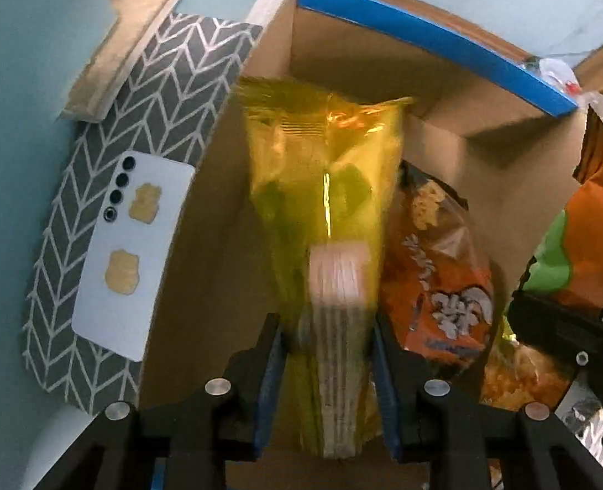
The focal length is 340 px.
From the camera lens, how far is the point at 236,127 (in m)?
0.177

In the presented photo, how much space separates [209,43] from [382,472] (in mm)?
386

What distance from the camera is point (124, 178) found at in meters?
0.245

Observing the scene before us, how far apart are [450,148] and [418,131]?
0.107ft

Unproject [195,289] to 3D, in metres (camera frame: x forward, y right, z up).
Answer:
(0.194, -0.063, -0.026)

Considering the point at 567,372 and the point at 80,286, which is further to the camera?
the point at 80,286

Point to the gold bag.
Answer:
[323,173]

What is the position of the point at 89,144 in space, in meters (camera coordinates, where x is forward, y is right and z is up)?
(0.250, -0.191, 0.087)

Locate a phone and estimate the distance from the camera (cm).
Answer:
[130,251], 24.0 cm

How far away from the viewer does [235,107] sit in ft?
0.531

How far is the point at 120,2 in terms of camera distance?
233 mm

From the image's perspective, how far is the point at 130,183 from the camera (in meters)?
0.246

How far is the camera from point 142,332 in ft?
0.765

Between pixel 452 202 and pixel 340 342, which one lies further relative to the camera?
pixel 452 202

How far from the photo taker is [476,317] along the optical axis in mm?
181

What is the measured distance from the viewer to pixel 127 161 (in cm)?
24.7

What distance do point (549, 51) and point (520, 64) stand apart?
15.5 cm

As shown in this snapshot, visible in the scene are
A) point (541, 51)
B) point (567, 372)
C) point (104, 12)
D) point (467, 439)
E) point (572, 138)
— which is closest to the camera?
point (467, 439)

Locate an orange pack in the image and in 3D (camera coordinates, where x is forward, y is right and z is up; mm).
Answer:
[439,273], at (191, 82, -17)

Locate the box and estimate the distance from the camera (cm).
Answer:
(434, 41), 17.8 cm

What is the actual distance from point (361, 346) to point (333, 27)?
0.203 m
